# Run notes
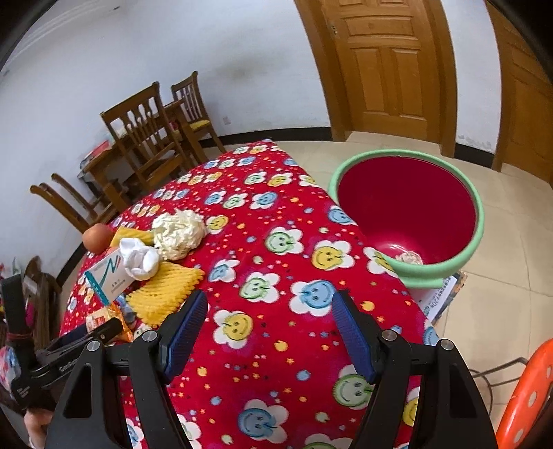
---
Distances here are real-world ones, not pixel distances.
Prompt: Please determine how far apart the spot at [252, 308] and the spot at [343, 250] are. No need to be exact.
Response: Straight line: 99 millimeters.

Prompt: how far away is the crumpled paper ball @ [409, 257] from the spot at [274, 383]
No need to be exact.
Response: I'd say 405 millimeters.

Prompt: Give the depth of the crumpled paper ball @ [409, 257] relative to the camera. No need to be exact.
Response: The camera is 397 millimeters from the crumpled paper ball @ [409, 257].

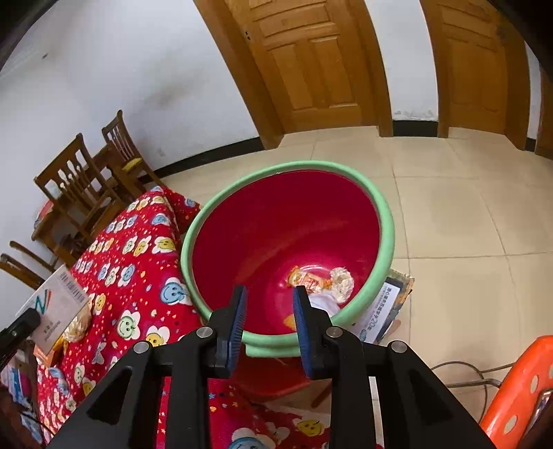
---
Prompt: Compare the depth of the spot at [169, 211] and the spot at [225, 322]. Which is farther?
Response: That's the spot at [169, 211].

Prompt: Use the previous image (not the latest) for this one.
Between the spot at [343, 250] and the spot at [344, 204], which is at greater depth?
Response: The spot at [344, 204] lies farther out.

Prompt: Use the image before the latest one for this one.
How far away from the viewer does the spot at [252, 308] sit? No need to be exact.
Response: 181 millimeters from the camera.

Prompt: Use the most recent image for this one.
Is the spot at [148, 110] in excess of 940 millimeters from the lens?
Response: Yes.

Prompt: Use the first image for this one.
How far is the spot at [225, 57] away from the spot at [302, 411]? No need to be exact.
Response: Around 2178 millimeters.

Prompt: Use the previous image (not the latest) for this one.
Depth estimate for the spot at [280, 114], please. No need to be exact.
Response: Roughly 1650 millimeters.

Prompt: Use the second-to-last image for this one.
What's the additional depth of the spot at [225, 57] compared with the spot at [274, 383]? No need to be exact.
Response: My estimate is 1245 millimeters.

